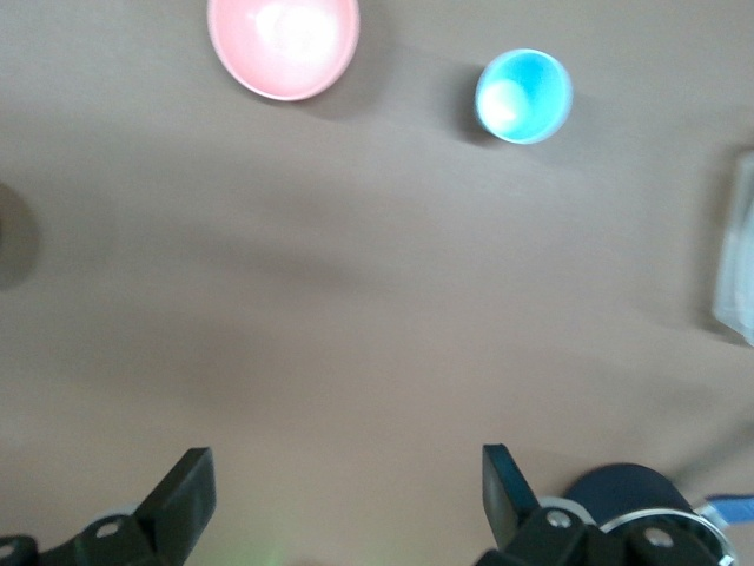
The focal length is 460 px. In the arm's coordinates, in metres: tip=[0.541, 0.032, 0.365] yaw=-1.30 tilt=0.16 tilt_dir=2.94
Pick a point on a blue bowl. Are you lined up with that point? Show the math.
Blue bowl: at (524, 91)
Where the gripper would land: (390, 255)
Gap right in the image ~ 0.135 m
Gap up in the image ~ 0.170 m
Image right, in the arm's axes = (cos(yaw), sin(yaw)) = (cos(-1.30), sin(-1.30)) = (0.267, -0.964)
Image up, in the arm's axes = (-sin(yaw), cos(yaw)) = (0.964, 0.267)
Move = gap right * image right + gap up * image up = 0.135 * (0.267, -0.964) + 0.170 * (0.964, 0.267) = (0.200, -0.085) m
Target = tip + move = (0.541, 0.032) + (0.200, -0.085) = (0.741, -0.053) m
Distance to move = sqrt(0.200**2 + (-0.085)**2) = 0.217 m
Lined up (within 0.02 m)? 0.217 >= 0.02, so no
